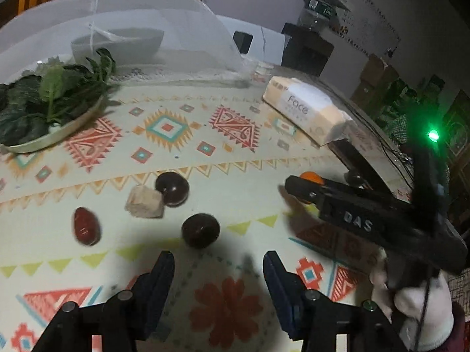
Q1. the spot where the beige cube at column 145, row 201 is: what camera-relative move (left/right, up/down, forward/back) gets the dark glossy round fruit at column 200, row 229 there?
A1. left 3.8 centimeters, up 1.9 centimeters, back 0.3 centimeters

Q2. Would the dark glossy round fruit at column 200, row 229 turn out too wide for fingers spreading to 4 centimeters?
A2. no

